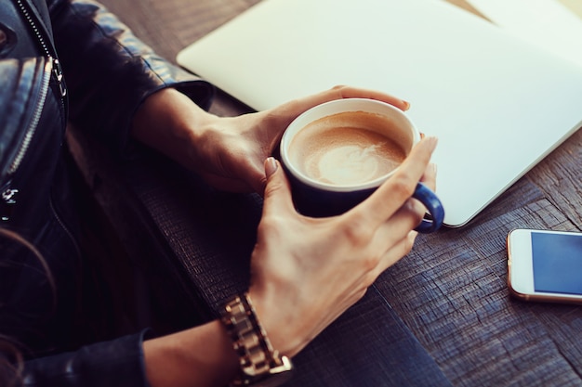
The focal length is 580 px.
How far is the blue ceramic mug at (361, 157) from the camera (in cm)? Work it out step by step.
Edge pixels: (293, 199), (440, 199)
Real size ≈ 15.9 cm
Apparent size = 440 - 293 = 147 px
Distance from the camera = focal length * real size / apparent size = 580 * 15.9 / 147 = 62.7 cm
